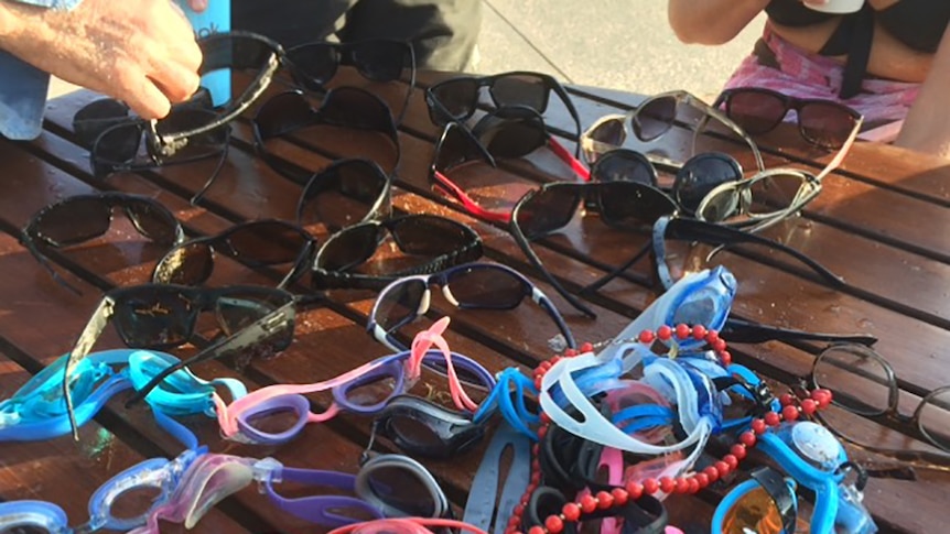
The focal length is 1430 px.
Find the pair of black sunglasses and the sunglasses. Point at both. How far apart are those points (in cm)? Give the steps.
Pair of black sunglasses: at (408, 237), depth ≈ 112.1 cm
Sunglasses: at (180, 319), depth ≈ 102.9 cm
Difference in the image plane ≈ 17.1 cm
Depth difference = 112.1 - 102.9 = 9.2 cm
Distance = √(difference in the image plane² + depth difference²) = √(17.1² + 9.2²) = 19.4 cm
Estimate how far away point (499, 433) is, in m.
0.96
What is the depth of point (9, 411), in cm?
96.3
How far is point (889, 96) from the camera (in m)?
1.39
